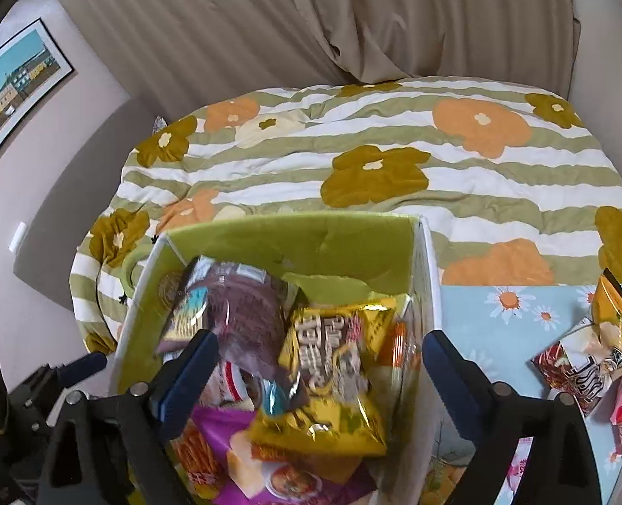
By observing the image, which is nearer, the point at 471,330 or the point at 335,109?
the point at 471,330

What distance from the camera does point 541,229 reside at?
40.2 cm

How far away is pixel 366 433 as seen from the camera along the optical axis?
12.2cm

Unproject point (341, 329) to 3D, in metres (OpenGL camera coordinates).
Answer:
(0.019, -0.048, -0.161)

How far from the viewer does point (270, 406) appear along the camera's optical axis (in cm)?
14.6

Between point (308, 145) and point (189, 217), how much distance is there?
0.441 metres

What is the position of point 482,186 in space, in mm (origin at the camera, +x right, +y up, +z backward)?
(384, 153, -490)

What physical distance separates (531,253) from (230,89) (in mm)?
1366

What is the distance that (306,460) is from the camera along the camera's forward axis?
0.125m

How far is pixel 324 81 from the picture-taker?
1036 mm

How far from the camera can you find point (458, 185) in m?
0.510

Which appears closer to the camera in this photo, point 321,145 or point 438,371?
point 438,371

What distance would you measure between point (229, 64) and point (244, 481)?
138.4 centimetres

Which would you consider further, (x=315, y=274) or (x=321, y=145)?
(x=321, y=145)

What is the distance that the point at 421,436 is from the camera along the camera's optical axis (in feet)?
0.363

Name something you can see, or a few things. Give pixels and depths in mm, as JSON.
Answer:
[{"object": "gold packet", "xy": [335, 367], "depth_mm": 148}, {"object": "nearly full box", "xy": [429, 277], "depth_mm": 146}]

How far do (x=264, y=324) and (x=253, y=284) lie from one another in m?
0.033

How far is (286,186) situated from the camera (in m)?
0.715
